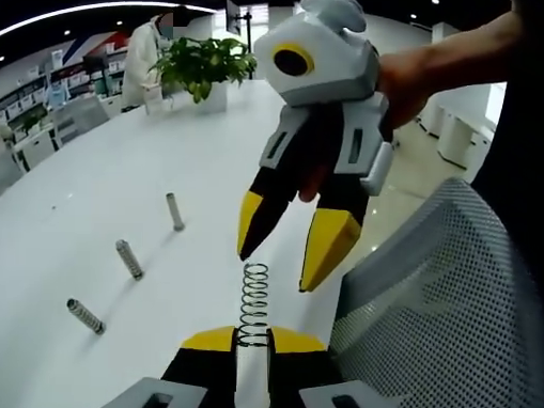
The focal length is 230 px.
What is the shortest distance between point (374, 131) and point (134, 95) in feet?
5.024

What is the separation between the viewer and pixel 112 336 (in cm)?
16.4

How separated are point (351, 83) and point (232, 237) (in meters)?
0.233

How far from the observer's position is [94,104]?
1.778 metres

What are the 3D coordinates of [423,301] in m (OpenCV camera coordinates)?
(0.133, 0.079, 0.149)

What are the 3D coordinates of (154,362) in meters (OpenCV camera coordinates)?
(-0.110, 0.149, 0.153)

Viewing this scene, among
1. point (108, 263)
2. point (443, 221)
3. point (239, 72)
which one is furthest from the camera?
point (239, 72)

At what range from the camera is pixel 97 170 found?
1.529ft

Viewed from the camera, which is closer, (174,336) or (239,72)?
(174,336)

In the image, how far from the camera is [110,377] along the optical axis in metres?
0.127

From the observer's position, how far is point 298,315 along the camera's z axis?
0.209 meters

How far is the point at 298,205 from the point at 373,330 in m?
0.216

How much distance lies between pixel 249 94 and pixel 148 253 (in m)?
1.123

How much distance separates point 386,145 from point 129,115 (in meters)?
1.235

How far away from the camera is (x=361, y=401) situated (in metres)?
0.042

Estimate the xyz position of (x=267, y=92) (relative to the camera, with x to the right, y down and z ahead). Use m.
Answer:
(-0.016, -0.656, 1.212)

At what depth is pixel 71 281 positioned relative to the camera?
20.7cm

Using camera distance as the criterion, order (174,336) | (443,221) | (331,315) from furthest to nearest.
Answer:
(331,315)
(174,336)
(443,221)

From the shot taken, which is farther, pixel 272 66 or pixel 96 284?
pixel 96 284

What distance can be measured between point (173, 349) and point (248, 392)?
83 mm

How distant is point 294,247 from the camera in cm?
28.3

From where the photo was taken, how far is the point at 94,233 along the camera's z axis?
285mm

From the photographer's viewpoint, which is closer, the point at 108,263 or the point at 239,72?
the point at 108,263
